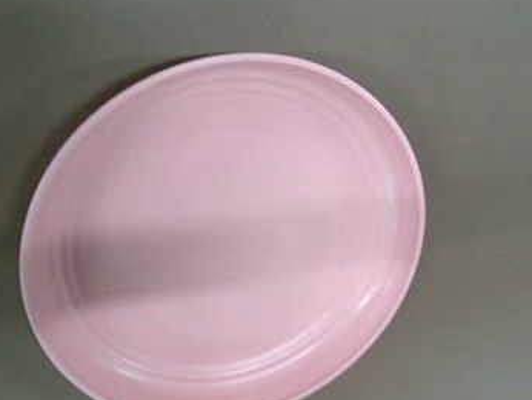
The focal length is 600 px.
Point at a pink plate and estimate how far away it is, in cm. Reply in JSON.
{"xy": [222, 236], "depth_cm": 30.1}
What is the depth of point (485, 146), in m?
0.340
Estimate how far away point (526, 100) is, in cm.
33.5
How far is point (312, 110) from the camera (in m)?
0.282
